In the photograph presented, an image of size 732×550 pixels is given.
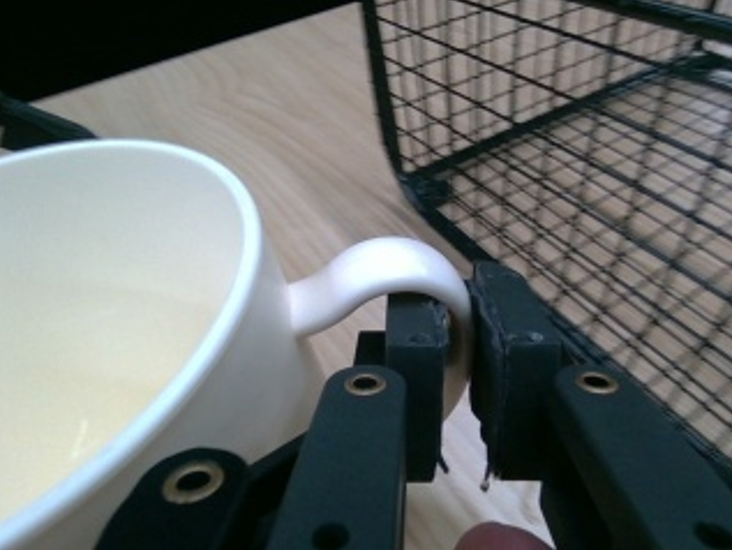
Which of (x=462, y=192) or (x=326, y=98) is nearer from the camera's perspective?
(x=462, y=192)

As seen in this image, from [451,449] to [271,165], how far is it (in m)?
0.173

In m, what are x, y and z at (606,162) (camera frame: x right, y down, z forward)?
(0.109, -0.051, 0.218)

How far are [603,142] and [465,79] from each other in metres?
0.089

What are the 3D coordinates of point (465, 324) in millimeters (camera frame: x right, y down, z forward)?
(15, 7, 73)

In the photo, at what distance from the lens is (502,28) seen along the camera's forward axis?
1.141 ft

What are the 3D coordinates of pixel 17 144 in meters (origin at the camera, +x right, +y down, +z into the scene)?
(-0.171, -0.065, 0.263)

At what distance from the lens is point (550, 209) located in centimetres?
19.9

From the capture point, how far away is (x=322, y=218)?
0.720 feet

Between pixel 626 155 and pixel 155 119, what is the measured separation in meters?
0.267

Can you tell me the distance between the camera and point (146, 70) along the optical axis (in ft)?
1.227

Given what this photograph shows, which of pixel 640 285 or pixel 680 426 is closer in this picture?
pixel 680 426

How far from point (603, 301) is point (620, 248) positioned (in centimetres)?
3.2

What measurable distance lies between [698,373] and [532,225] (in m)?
0.080

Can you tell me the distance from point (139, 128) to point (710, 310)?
1.011 feet

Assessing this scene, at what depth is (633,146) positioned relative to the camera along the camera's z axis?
0.223 m

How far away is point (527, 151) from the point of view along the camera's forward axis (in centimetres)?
23.4

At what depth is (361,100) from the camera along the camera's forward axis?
0.961 ft

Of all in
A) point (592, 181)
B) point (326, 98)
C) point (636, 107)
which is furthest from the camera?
point (326, 98)

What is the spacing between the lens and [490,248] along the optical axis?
19.1 cm

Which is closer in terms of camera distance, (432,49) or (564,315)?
(564,315)

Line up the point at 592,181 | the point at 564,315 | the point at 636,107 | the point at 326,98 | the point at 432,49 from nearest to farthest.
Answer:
1. the point at 564,315
2. the point at 592,181
3. the point at 636,107
4. the point at 326,98
5. the point at 432,49

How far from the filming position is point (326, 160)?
9.89 inches
